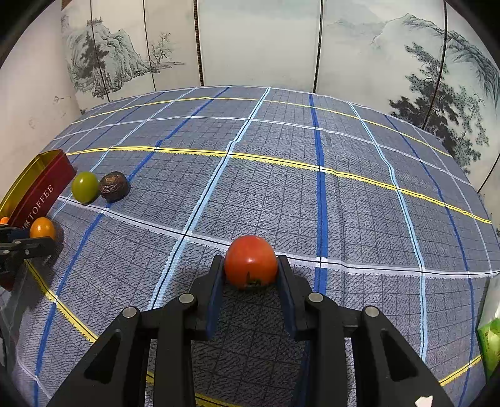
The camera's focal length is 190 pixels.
1. How far is the red tomato at 250,261 from me, looking through this camera in cm?
That's 10.0 cm.
2. From this photo, how wide is the red tomato at 250,261 in cm?
3.0 cm, roughly.
